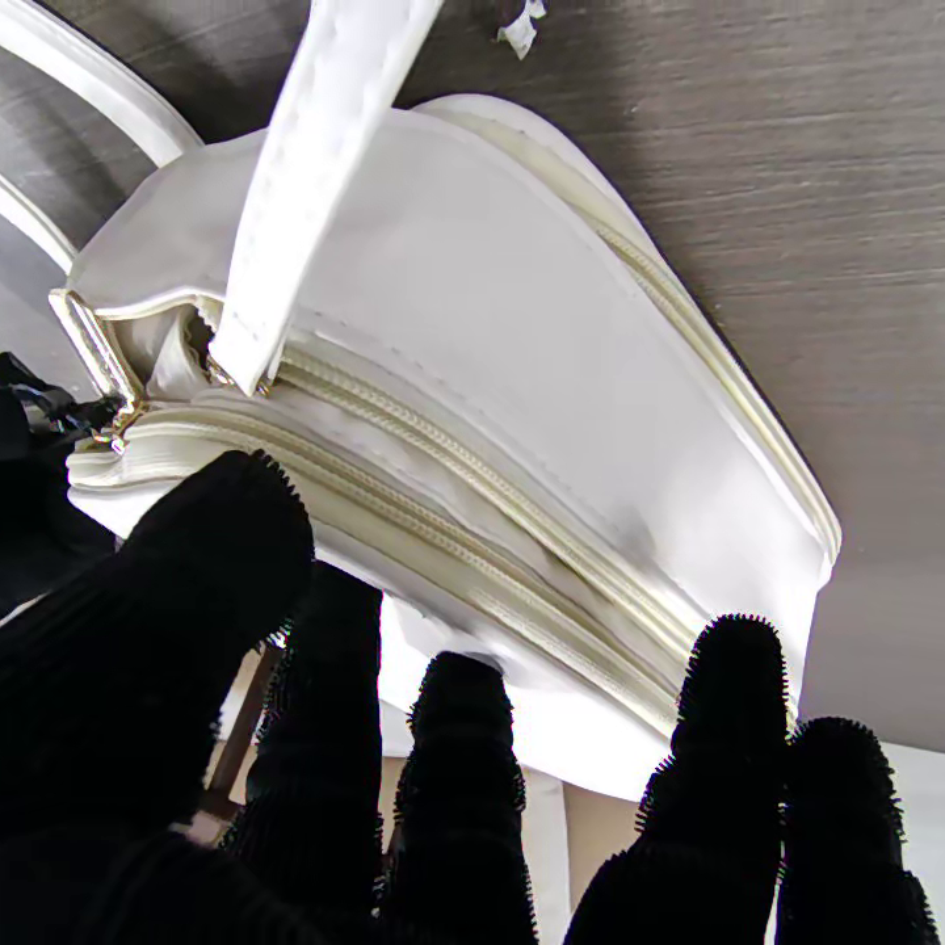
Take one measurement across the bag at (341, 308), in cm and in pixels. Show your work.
Actual span ~ 12.4 cm
Opposite edges: (72, 498), (574, 146)
Span in the image = sqrt((574 - 72)**2 + (498 - 146)**2) = 613 px
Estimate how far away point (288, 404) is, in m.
0.12
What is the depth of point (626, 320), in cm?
16.5
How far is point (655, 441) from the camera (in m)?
0.17
